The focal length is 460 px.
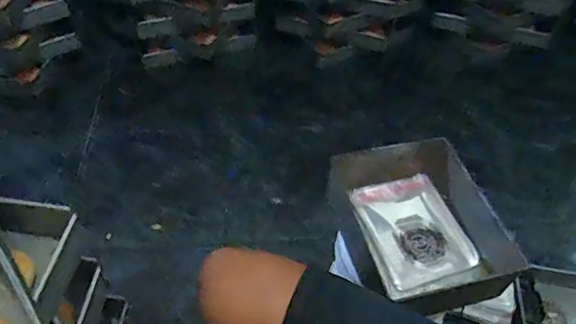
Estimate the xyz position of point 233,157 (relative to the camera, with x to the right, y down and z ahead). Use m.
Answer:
(-0.151, -0.013, 1.281)

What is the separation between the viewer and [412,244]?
29.85 inches

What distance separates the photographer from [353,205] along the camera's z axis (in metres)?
0.811

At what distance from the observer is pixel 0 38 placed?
139.9cm

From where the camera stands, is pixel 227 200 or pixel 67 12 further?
pixel 67 12

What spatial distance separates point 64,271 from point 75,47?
1.210m

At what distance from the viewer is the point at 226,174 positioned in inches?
50.74

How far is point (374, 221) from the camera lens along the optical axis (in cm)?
78.1

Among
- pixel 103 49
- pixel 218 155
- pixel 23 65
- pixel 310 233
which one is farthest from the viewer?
pixel 103 49

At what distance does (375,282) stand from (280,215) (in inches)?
19.48

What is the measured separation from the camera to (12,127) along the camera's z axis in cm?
148.4

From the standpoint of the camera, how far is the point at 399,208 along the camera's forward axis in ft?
2.642

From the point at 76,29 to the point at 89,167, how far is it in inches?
21.99

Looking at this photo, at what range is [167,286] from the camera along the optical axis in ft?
3.516

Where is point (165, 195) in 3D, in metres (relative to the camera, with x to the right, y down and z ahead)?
(-0.311, 0.085, 1.179)

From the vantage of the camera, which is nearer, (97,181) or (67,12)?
(97,181)

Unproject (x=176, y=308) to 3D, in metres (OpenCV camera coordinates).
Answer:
(-0.253, 0.332, 1.056)

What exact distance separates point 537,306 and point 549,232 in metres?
0.260

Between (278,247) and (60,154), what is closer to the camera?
(278,247)

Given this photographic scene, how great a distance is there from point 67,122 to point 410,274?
1.332 m

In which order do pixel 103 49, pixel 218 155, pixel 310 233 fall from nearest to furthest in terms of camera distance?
pixel 310 233 < pixel 218 155 < pixel 103 49

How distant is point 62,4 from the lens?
1.495 m

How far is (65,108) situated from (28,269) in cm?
120.1
